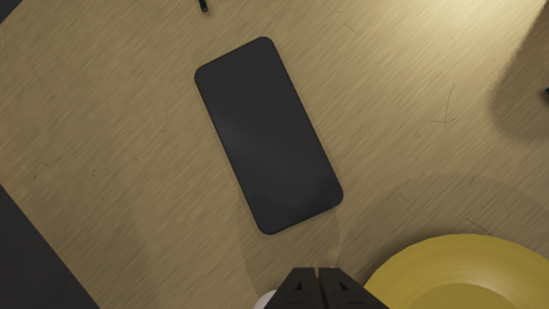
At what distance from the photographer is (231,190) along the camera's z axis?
0.326 meters

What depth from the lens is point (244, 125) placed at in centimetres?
32.1

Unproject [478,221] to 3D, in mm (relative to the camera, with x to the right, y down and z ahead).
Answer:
(154, 50, 297)

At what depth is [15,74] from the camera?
36.5cm

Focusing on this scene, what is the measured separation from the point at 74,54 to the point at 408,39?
29.3 cm

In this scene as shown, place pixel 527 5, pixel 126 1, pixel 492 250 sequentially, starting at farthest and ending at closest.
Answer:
pixel 126 1 > pixel 527 5 > pixel 492 250

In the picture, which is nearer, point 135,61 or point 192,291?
point 192,291

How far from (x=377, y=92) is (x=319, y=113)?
0.049 metres

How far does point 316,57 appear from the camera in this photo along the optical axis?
325 mm

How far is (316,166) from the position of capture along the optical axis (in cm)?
31.0

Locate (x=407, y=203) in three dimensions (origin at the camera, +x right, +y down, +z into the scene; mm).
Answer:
(104, 38, 305)

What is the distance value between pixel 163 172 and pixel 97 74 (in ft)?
0.361

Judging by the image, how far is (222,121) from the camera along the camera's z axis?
0.324 meters

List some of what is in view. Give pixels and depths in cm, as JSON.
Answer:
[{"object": "phone", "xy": [268, 136], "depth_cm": 31.7}]

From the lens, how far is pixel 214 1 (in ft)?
1.124

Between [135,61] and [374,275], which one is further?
[135,61]

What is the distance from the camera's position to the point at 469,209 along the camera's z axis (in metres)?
0.298

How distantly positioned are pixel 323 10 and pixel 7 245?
3.660ft
